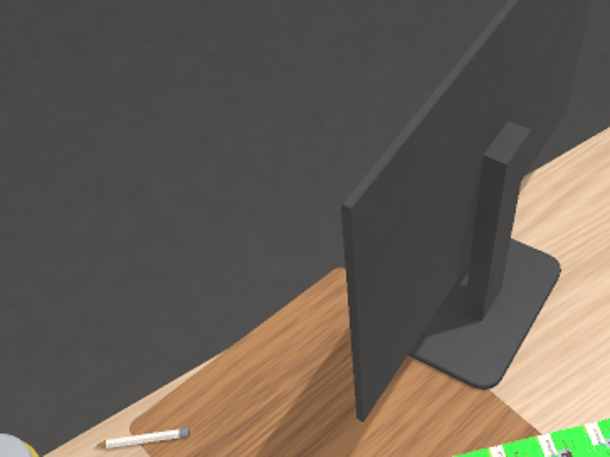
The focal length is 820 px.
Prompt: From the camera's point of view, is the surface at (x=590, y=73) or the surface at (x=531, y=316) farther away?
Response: surface at (x=590, y=73)

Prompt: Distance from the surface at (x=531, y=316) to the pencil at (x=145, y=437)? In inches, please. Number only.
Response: 18.5

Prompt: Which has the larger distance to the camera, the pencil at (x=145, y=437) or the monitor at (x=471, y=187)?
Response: pencil

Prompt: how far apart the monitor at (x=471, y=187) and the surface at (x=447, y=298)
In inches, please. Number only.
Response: 9.6

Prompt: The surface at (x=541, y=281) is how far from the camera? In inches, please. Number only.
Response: 39.4

